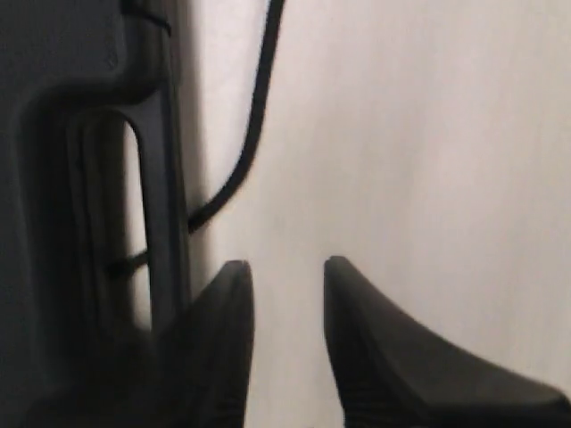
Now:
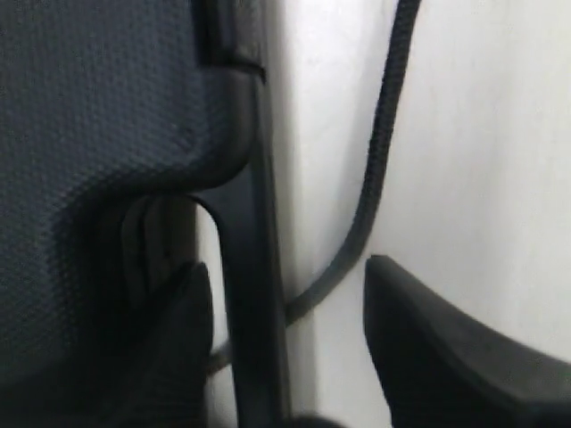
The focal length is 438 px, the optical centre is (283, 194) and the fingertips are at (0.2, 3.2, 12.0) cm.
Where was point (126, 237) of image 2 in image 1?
[70, 140]
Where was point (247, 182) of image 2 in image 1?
[158, 107]
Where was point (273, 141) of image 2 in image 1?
[181, 89]
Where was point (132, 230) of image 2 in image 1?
[74, 137]
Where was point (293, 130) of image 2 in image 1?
[198, 84]
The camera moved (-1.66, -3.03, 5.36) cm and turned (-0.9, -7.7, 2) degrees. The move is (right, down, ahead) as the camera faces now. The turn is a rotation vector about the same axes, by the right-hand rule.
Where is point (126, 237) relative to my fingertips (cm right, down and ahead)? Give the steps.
Same point in image 1: (70, 140)
Lens distortion: small
Corrected for the turn = (70, 140) rotated by (0.9, 7.7, -2) degrees = (137, 142)
Shift in y = 142 − 237 = -95 px
Pixels from centre = 142 − 194 = -52 px
Depth = (focal length × move down − pixels from centre × move ahead) / shift = (438 × (-3.03) − (-52) × 5.36) / (-95) = (-1327.14 − (-278.72)) / (-95) = -1048.42 / (-95) = 11.0 cm
Right of the camera = (x − centre x) × depth / focal length = (126 − 283) × 11.0 / 438 = -3.9 cm
Down from the camera = (y − centre y) × depth / focal length = (237 − 194) × 11.0 / 438 = 1.1 cm
Offset = (right, down, depth) − fingertips = (-3.9, 1.1, 11.0) − (0.2, 3.2, 12.0) = (-4.1, -2.1, -1.0) cm
Is that point where the fingertips would close? no
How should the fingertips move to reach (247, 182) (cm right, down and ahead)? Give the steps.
Same point in image 1: (158, 107)
Lens distortion: small
Corrected for the turn = (158, 107) rotated by (0.9, 7.7, -2) degrees = (216, 106)
Shift in y = 106 − 182 = -76 px
Pixels from centre = 106 − 194 = -88 px
Depth = (focal length × move down − pixels from centre × move ahead) / shift = (438 × (-3.03) − (-88) × 5.36) / (-76) = (-1327.14 − (-471.68)) / (-76) = -855.46 / (-76) = 11.3 cm
Right of the camera = (x − centre x) × depth / focal length = (247 − 283) × 11.3 / 438 = -0.9 cm
Down from the camera = (y − centre y) × depth / focal length = (182 − 194) × 11.3 / 438 = -0.3 cm
Offset = (right, down, depth) − fingertips = (-0.9, -0.3, 11.3) − (0.2, 3.2, 12.0) = (-1.1, -3.5, -0.7) cm
Is that point where the fingertips would close? no
